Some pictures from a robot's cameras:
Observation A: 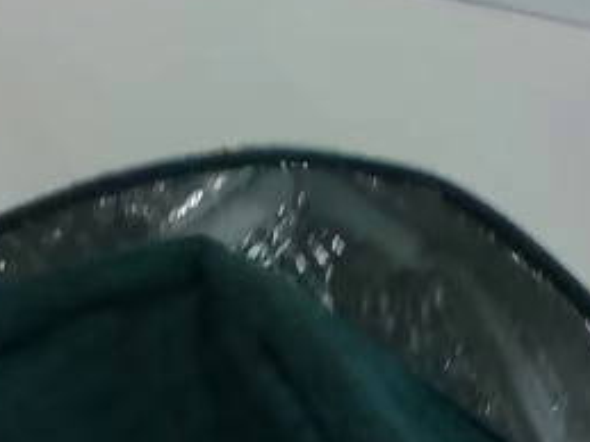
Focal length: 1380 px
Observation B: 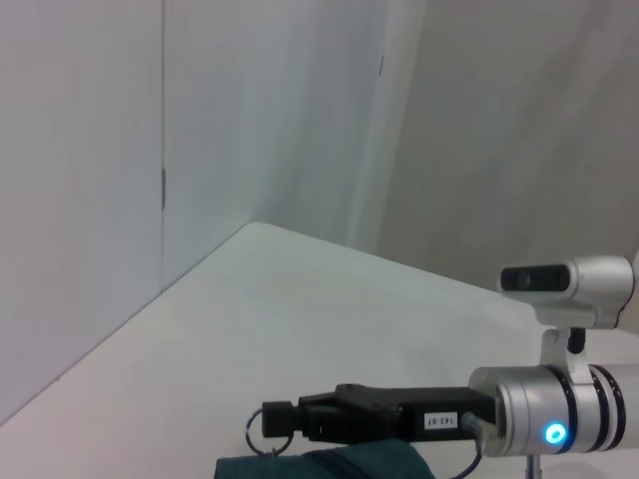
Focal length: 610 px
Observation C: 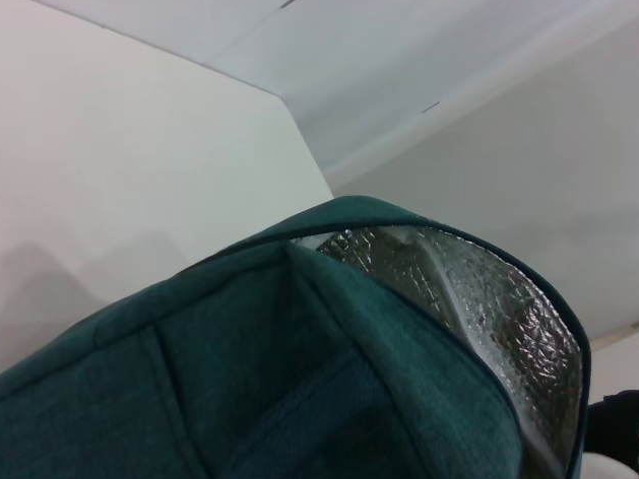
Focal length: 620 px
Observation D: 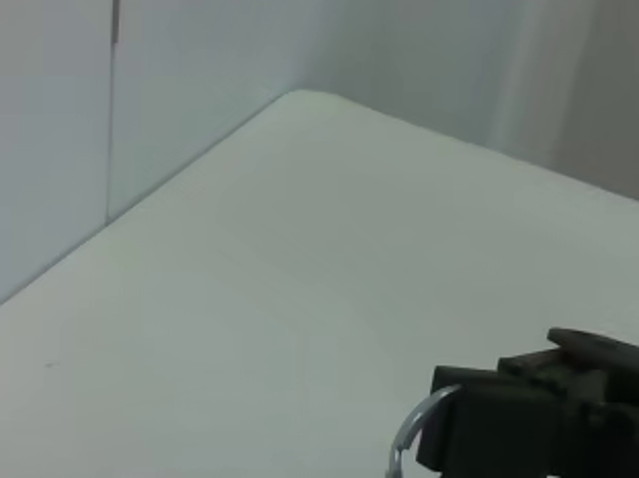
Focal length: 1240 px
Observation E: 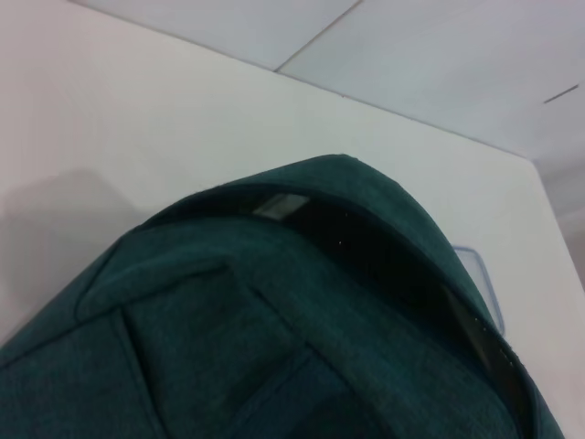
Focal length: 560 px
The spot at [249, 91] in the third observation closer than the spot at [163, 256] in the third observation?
no
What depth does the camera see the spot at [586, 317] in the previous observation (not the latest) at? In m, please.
about 0.640 m
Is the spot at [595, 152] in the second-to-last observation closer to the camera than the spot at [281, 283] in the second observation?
no
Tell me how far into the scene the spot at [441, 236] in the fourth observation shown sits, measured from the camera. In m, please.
about 0.683 m
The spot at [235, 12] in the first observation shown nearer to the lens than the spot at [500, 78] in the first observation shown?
yes
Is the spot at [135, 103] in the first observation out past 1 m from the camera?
no
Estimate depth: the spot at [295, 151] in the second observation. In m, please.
about 0.873 m
